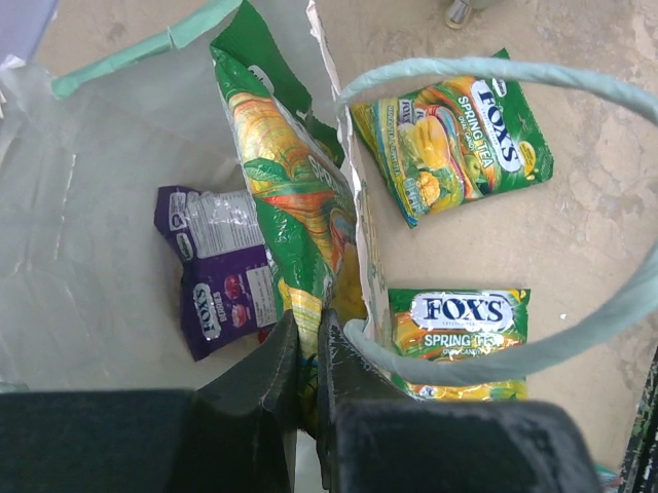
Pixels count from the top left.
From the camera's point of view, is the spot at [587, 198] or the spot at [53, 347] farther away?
spot at [587, 198]
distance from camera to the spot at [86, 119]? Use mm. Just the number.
197
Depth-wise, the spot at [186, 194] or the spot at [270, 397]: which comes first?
spot at [270, 397]
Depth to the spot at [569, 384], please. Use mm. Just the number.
391
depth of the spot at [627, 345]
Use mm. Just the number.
394
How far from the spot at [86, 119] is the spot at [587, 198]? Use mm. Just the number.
436
